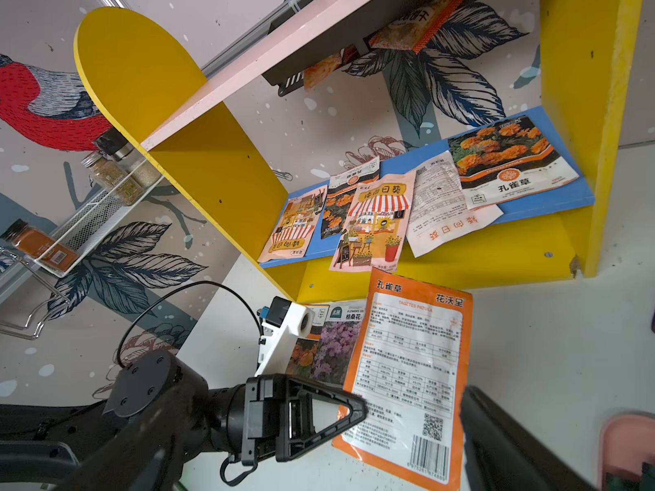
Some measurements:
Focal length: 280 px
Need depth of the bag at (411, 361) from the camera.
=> About 10.8 inches
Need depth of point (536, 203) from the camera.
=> About 12.7 inches
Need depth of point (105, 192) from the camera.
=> About 24.4 inches
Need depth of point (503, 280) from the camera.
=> About 16.8 inches
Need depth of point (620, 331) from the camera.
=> About 13.2 inches
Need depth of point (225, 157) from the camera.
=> About 19.7 inches
